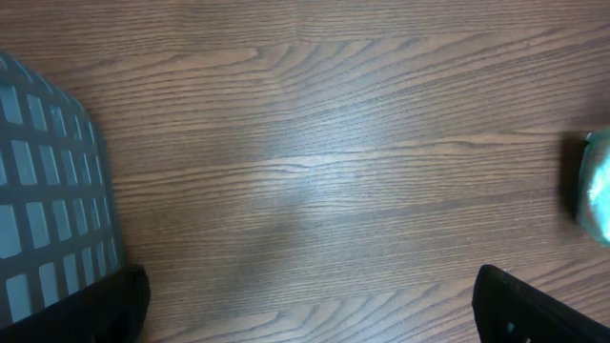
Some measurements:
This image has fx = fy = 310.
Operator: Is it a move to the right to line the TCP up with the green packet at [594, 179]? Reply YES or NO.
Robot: YES
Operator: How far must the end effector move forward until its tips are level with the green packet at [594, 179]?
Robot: Approx. 23.0 centimetres.
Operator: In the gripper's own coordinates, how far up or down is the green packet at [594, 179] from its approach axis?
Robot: 8.3 centimetres down.
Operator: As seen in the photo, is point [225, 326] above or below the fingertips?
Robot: Below.
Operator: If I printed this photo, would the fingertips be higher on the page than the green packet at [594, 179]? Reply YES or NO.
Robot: NO.
